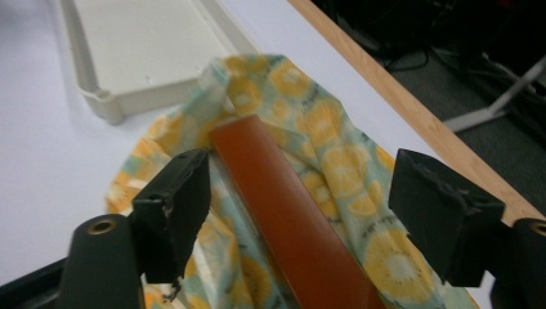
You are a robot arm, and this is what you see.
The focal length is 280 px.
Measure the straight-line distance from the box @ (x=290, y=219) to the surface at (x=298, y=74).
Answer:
5.9in
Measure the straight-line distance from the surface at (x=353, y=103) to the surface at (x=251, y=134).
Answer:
7.6in
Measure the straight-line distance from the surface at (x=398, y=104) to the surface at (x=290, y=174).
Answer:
11.1in
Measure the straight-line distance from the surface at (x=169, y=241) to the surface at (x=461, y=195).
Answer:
2.8in
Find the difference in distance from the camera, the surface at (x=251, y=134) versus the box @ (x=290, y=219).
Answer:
1.6in
